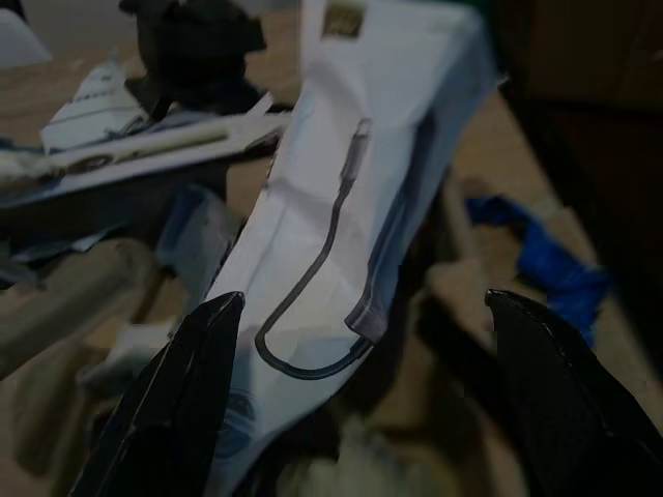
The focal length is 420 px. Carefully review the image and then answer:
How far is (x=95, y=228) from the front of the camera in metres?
0.224

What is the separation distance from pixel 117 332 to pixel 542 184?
0.669ft

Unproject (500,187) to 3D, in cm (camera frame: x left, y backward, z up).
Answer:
(-8.2, -20.4, 2.6)

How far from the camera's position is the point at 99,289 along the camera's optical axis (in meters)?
0.190

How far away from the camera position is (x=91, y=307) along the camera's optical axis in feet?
0.604

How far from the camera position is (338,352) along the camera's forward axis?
10.7cm

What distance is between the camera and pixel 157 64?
0.931 ft

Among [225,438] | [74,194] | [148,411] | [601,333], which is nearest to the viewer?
[148,411]

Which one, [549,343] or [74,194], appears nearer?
[549,343]

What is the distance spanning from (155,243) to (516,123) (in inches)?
8.59

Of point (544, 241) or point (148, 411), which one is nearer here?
point (148, 411)

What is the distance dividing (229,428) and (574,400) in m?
0.075

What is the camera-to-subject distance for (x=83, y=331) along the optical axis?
177mm

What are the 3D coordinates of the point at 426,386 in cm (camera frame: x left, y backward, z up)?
(-3.0, -13.5, -4.7)

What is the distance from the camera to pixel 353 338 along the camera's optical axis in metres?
0.110

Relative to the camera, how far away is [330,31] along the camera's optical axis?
0.500ft

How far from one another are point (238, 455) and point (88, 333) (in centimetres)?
11.4

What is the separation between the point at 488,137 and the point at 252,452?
20.7 centimetres

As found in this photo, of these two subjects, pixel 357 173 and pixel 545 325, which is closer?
pixel 545 325

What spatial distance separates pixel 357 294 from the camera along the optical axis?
0.115 m

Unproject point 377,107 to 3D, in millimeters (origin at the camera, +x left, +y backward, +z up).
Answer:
(-15, -136, 44)

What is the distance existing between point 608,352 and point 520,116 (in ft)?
0.586

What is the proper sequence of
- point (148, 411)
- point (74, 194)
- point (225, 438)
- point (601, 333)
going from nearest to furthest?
point (148, 411)
point (225, 438)
point (601, 333)
point (74, 194)
